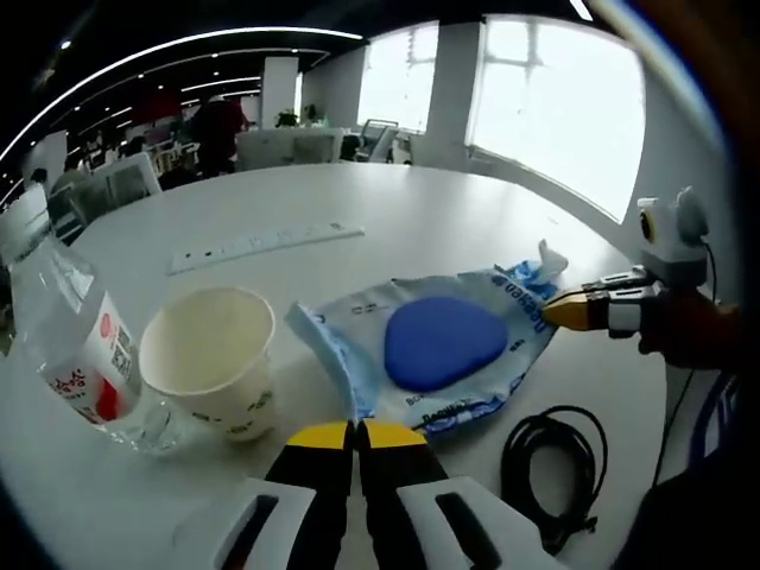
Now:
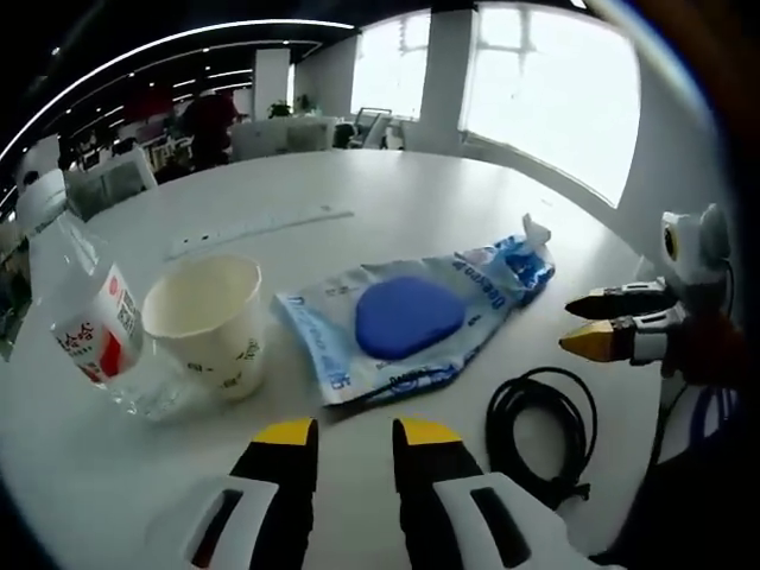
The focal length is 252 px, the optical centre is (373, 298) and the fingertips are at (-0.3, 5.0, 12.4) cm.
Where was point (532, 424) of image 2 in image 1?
[548, 463]
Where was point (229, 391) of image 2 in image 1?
[239, 435]
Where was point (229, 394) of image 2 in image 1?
[239, 437]
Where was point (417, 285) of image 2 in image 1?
[452, 305]
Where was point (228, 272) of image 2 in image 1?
[234, 311]
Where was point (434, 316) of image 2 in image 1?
[473, 340]
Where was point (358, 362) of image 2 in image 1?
[385, 397]
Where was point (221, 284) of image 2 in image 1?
[226, 324]
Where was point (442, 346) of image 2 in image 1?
[483, 374]
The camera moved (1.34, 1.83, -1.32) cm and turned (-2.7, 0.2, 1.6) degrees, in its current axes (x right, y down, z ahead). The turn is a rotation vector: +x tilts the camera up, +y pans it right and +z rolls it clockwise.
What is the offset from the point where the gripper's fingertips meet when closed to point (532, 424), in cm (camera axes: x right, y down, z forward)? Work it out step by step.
Same point in image 1: (548, 463)
Lens distortion: too large to triangulate
Depth ~ 14.2 cm
Right of the camera ~ 11.9 cm
Down from the camera ~ 9.3 cm
From the fingertips = (right, down, depth) - fingertips = (11.9, 9.3, 14.2) - (-0.3, 5.0, 12.4) = (12.2, 4.3, 1.8) cm
Would the fingertips close on that exact spot? no
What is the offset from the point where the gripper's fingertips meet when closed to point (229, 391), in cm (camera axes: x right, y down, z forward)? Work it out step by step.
Same point in image 1: (239, 435)
Lens distortion: too large to triangulate
Depth ~ 14.1 cm
Right of the camera ~ -9.6 cm
Down from the camera ~ 6.2 cm
From the fingertips = (right, down, depth) - fingertips = (-9.6, 6.2, 14.1) - (-0.3, 5.0, 12.4) = (-9.3, 1.2, 1.7) cm
Would the fingertips close on that exact spot? no
